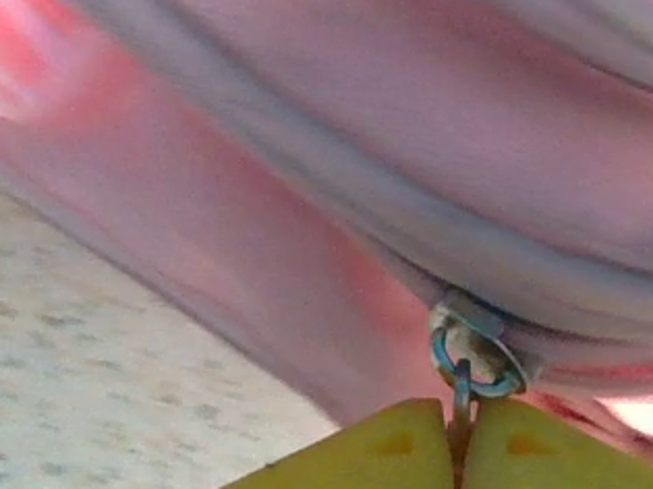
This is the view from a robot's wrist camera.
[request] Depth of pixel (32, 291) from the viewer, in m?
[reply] 0.197 meters
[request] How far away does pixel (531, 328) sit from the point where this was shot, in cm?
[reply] 9.3 centimeters
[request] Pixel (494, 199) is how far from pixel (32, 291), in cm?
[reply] 14.0 centimeters
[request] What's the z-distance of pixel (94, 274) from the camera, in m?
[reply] 0.198 meters
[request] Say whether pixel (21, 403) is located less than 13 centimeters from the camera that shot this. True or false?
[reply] false
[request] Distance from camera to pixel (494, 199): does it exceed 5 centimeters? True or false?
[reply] true
